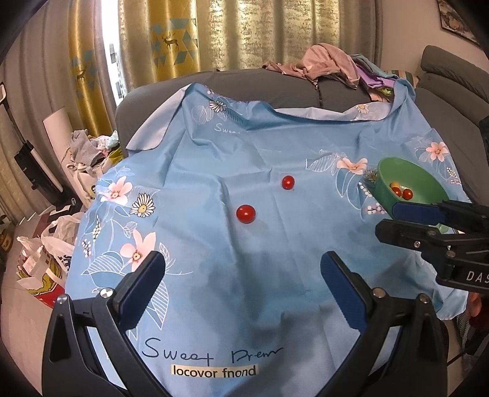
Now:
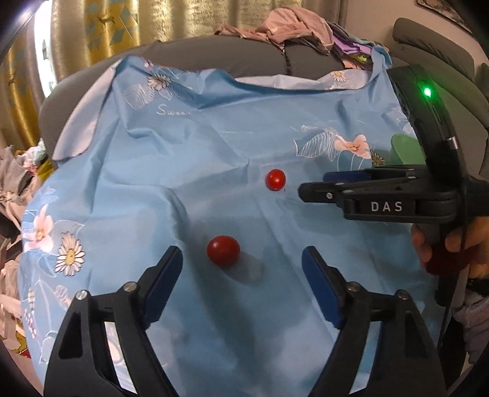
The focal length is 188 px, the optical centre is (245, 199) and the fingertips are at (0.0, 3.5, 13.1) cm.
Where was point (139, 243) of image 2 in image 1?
[196, 204]
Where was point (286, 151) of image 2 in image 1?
[299, 165]
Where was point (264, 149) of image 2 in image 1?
[284, 162]
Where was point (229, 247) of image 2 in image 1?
[249, 212]
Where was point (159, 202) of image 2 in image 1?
[213, 183]
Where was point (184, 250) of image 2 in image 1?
[224, 208]
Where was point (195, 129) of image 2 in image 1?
[241, 145]
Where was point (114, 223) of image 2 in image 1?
[181, 192]
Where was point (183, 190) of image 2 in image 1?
[228, 180]
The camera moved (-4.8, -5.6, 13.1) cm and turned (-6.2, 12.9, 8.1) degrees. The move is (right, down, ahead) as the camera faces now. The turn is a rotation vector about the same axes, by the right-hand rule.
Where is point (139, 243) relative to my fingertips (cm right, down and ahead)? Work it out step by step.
Match in image 1: (196, 204)
Lens distortion: too large to triangulate
Estimated depth ≈ 17.4 cm
Right of the camera ≈ -11.3 cm
Down from the camera ≈ 4.7 cm
Offset = (right, down, depth) - fingertips = (-11.3, 4.7, 17.4) - (0.0, 3.5, 13.1) = (-11.3, 1.2, 4.3) cm
Between the fingers? no
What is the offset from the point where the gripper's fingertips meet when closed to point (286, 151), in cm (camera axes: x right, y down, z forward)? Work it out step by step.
Match in image 1: (299, 165)
Lens distortion: small
With the camera's turn undone = (299, 165) rotated by (6.2, -12.9, -8.1) degrees = (250, 141)
Shift in x = 250 - 286 = -36 px
Pixels from centre = 250 - 245 = 5 px
Depth = (focal length * move right - pixels from centre * move ahead) / shift = (188 * (-4.8) - 5 * 13.1) / (-36) = (-902.4 - 65.5) / (-36) = -967.9 / (-36) = 26.9 cm
Right of the camera ≈ 6.2 cm
Down from the camera ≈ -7.2 cm
Offset = (right, down, depth) - fingertips = (6.2, -7.2, 26.9) - (0.0, 3.5, 13.1) = (6.2, -10.7, 13.8) cm
Between the fingers? no
